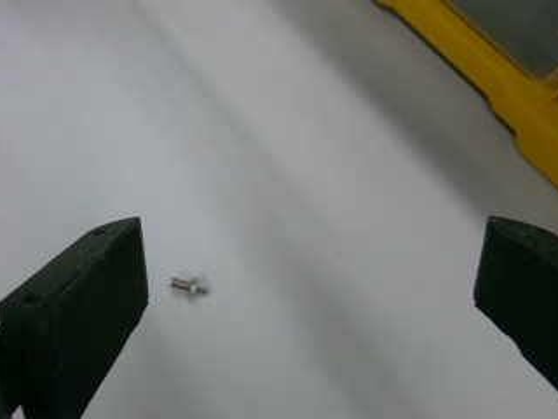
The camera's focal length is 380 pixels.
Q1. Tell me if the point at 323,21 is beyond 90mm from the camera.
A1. Yes.

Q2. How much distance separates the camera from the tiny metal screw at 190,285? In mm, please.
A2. 164

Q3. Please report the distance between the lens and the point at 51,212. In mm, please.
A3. 173

